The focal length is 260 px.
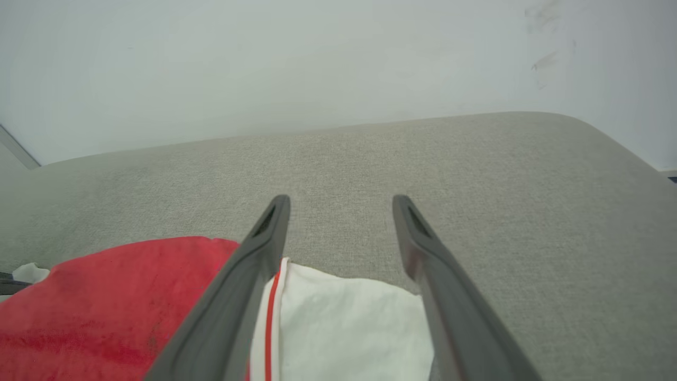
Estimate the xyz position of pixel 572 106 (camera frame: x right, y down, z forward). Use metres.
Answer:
(0.515, -0.177, 0.543)

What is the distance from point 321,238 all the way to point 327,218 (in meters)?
0.026

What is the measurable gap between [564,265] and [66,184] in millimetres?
655

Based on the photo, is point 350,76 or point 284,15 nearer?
point 284,15

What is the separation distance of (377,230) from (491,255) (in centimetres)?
9.4

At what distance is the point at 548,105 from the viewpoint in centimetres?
54.5

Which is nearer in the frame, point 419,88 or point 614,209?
point 614,209

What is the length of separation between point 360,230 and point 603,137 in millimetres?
375

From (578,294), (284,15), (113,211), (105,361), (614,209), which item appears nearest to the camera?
(105,361)

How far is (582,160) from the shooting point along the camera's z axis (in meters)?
0.287

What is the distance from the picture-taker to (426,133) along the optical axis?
0.371 m

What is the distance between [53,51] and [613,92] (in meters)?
1.246

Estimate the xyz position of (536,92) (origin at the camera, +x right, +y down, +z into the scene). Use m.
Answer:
(0.423, -0.201, 0.533)

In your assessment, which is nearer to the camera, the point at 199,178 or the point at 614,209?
the point at 614,209

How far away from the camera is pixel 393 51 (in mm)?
509

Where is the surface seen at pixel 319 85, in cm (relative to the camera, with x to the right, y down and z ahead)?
(-3.7, -22.1, 56.0)

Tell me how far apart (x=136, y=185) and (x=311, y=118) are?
1.216 ft

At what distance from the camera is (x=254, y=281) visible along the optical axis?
0.071 meters

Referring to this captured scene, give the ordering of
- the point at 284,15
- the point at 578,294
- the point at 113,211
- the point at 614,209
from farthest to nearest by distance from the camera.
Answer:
the point at 284,15 > the point at 113,211 > the point at 614,209 > the point at 578,294

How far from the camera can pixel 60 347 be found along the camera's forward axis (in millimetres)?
146

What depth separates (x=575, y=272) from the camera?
18.6cm

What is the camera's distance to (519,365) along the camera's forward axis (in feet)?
0.168

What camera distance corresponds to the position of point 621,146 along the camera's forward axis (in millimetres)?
320
